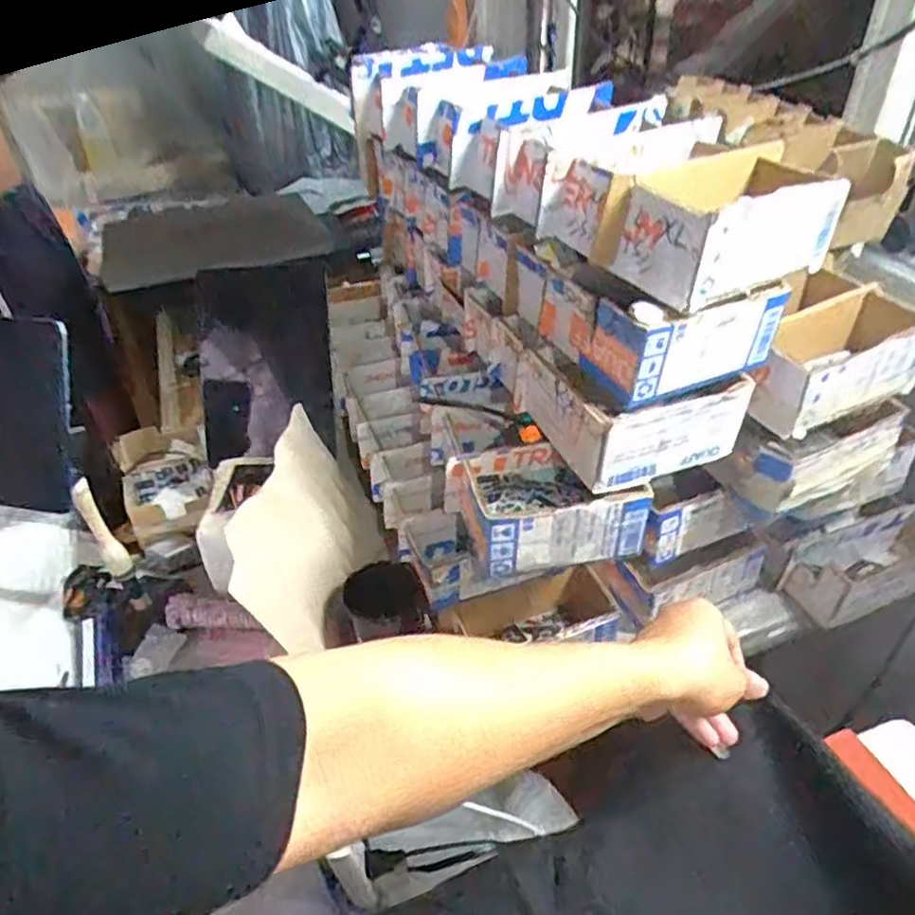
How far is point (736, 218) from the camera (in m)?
0.507
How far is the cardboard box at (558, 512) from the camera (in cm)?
63.8
